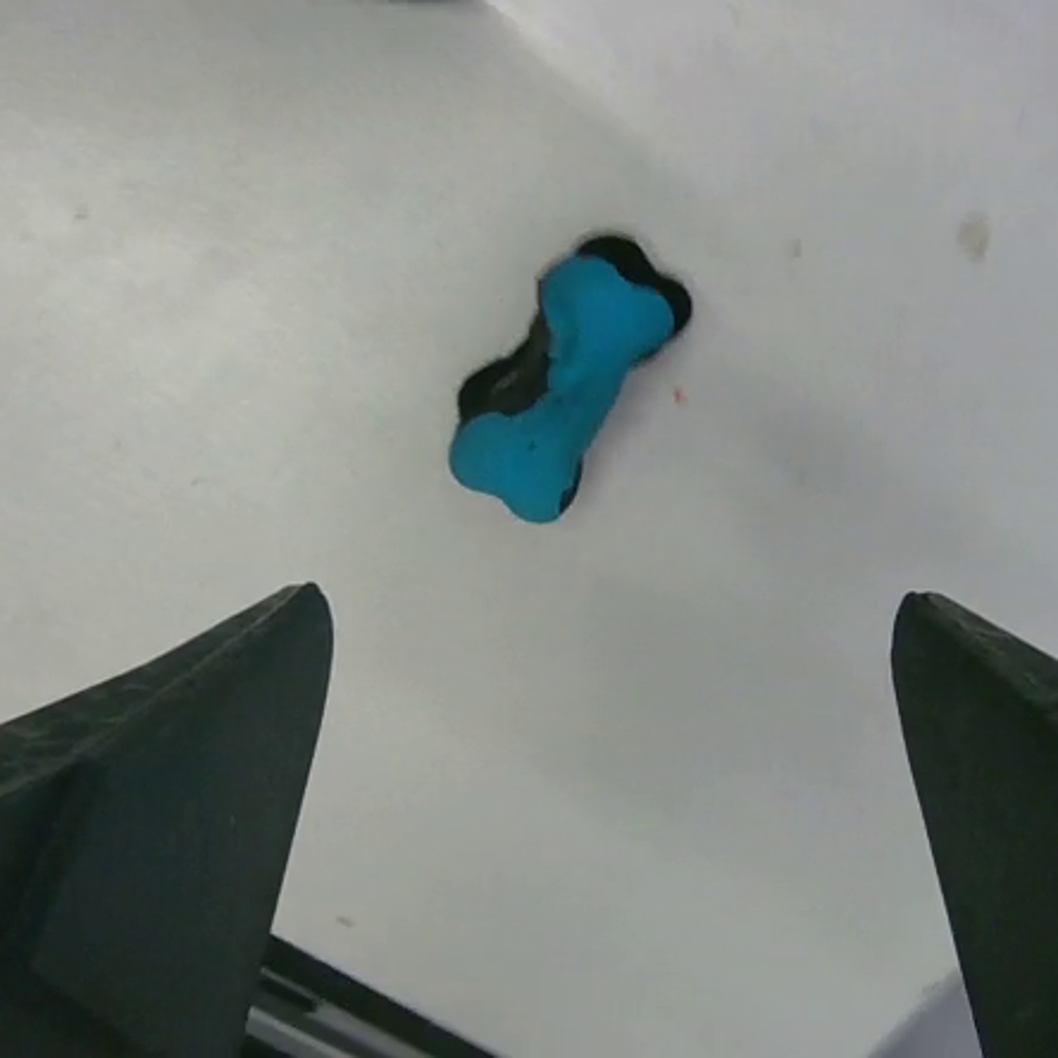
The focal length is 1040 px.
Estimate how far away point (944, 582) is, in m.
0.332
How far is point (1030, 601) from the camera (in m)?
0.337
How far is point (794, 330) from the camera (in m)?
0.303
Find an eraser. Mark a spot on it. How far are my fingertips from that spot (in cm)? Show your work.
Where the fingertips would meet: pixel (607, 611), depth ≈ 14.9 cm
Eraser: pixel (563, 384), depth ≈ 27.6 cm
Ahead = object depth - fingertip depth = 27.6 - 14.9 = 12.7 cm
Right of the fingertips ≈ -1.4 cm
Down from the fingertips ≈ -4.5 cm
Straight-line distance = √(ahead² + right² + down²) = √(12.7² + (-1.4)² + (-4.5)²) = 13.5 cm
